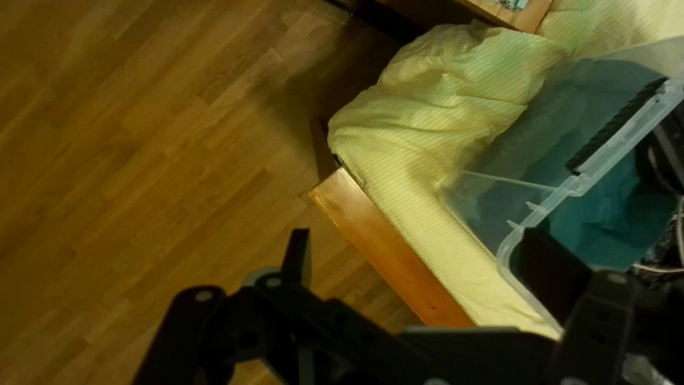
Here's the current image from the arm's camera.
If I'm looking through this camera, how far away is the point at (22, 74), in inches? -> 52.9 inches.
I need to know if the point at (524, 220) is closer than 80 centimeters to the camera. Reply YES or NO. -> YES.
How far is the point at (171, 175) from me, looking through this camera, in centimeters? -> 150.3 centimeters.
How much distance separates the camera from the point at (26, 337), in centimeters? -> 166.0 centimeters.
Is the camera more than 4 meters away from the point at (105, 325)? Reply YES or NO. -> NO.
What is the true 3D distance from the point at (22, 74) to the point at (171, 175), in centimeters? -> 57.8 centimeters.
